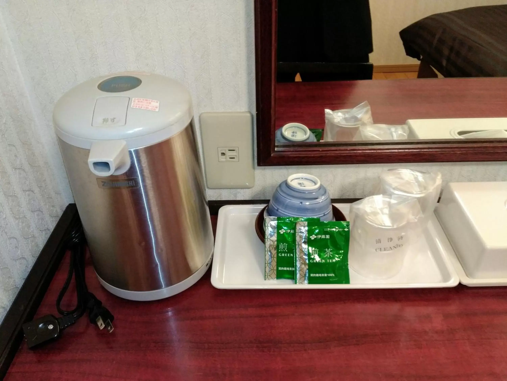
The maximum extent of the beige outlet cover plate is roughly 12.1 cm.
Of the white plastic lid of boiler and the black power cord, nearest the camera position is the white plastic lid of boiler.
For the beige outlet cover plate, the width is 7.8 cm.
